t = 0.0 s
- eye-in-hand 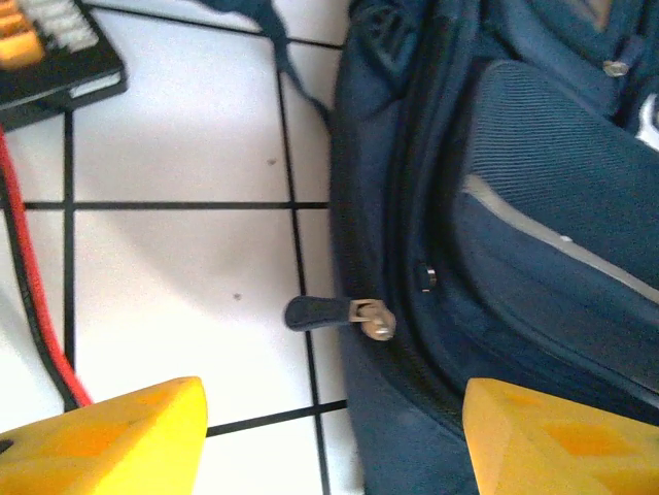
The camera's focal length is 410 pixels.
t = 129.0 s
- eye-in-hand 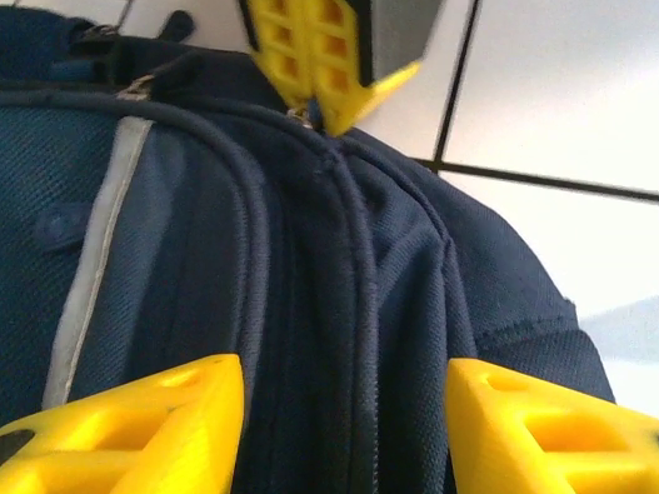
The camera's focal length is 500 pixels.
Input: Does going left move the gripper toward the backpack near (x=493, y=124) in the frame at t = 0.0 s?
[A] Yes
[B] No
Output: B
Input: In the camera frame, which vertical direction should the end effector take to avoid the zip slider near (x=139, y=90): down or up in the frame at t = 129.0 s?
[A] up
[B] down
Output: B
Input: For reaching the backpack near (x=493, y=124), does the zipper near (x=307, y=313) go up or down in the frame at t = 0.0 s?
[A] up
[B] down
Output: A
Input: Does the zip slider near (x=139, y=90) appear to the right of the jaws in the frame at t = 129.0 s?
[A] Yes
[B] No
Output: B
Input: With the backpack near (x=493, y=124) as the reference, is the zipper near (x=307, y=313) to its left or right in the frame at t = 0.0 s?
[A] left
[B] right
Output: A
